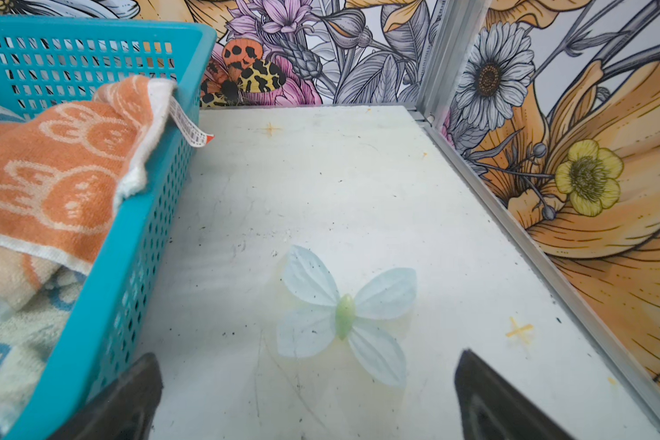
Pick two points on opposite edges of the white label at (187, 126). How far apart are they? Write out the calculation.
True size ≈ 2.8 cm
Endpoints: (169, 108), (205, 144)
Apparent size = √((205 - 169)² + (144 - 108)²) = 51 px
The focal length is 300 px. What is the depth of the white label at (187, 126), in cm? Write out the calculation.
Depth = focal length × true size / apparent size = 300 × 2.8 / 51 = 16.5 cm
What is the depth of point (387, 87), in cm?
47.0
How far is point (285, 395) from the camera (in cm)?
17.3
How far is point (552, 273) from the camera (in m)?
0.292
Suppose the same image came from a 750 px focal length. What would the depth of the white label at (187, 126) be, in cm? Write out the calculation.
Depth = focal length × true size / apparent size = 750 × 2.8 / 51 = 41.2 cm
